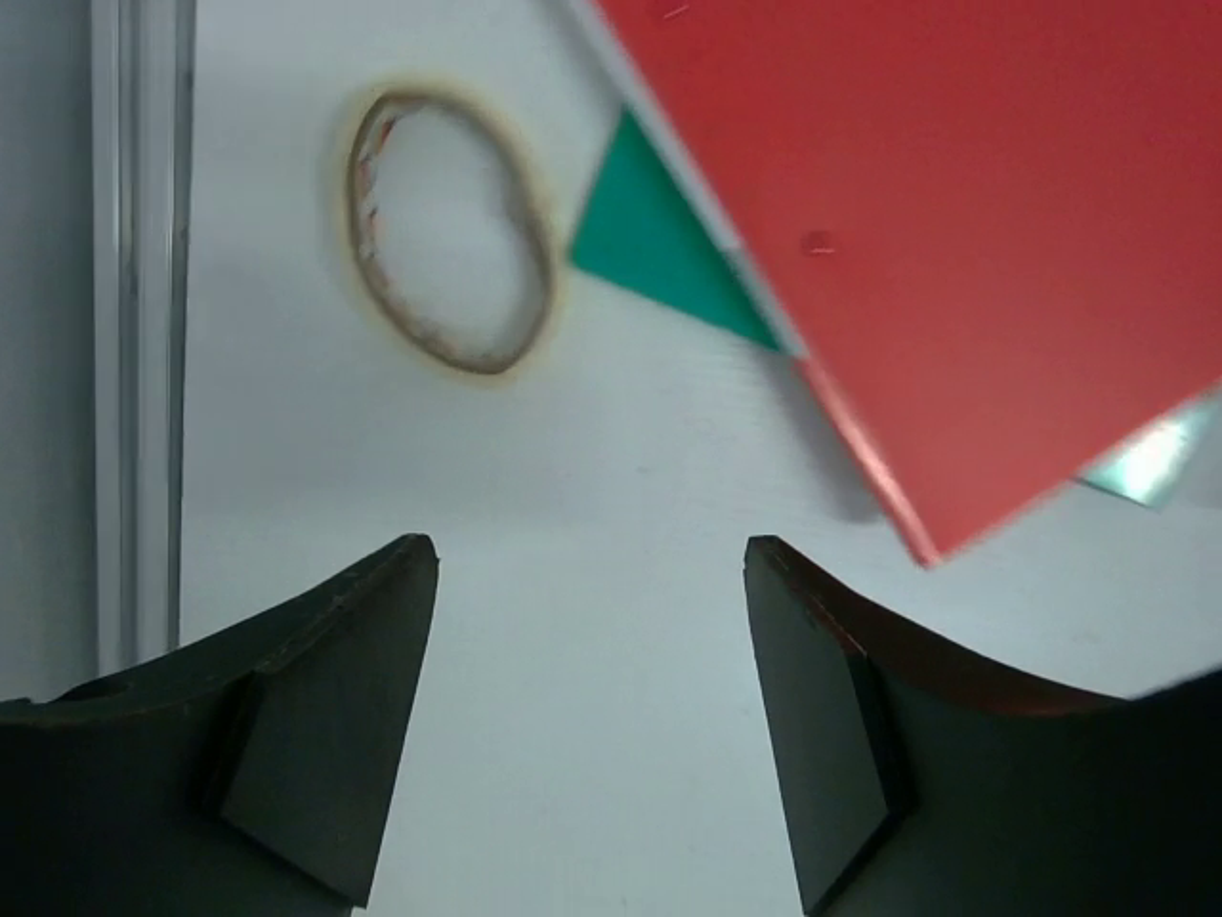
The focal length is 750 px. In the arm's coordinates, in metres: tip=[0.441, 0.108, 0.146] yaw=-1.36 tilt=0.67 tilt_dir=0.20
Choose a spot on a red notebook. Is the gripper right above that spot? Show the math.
Red notebook: pixel (955, 230)
Spot straight below the gripper: (600, 436)
Offset right in the picture ≈ 0.113 m
Offset up in the picture ≈ 0.071 m
Picture right, in the arm's axes = (cos(yaw), sin(yaw)) = (cos(-1.36), sin(-1.36)) = (0.209, -0.978)
Picture up, in the arm's axes = (-sin(yaw), cos(yaw)) = (0.978, 0.209)
Move = offset right × picture right + offset up × picture up = 0.113 × (0.209, -0.978) + 0.071 × (0.978, 0.209) = (0.093, -0.096) m
New position = tip + move = (0.441, 0.108) + (0.093, -0.096) = (0.534, 0.012) m
Distance to move = √(0.093² + (-0.096)²) = 0.134 m
Lined up (within 0.02 m)? 0.134 ≥ 0.02, so no
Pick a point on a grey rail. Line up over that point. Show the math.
Grey rail: pixel (136, 325)
Spot straight below the gripper: (600, 436)
Offset right in the picture ≈ -0.173 m
Offset up in the picture ≈ 0.043 m
Picture right, in the arm's axes = (cos(yaw), sin(yaw)) = (cos(-1.36), sin(-1.36)) = (0.209, -0.978)
Picture up, in the arm's axes = (-sin(yaw), cos(yaw)) = (0.978, 0.209)
Move = offset right × picture right + offset up × picture up = -0.173 × (0.209, -0.978) + 0.043 × (0.978, 0.209) = (0.006, 0.178) m
New position = tip + move = (0.441, 0.108) + (0.006, 0.178) = (0.447, 0.286) m
Distance to move = √(0.006² + 0.178²) = 0.178 m
Lined up already (within 0.02 m)? 0.178 ≥ 0.02, so no
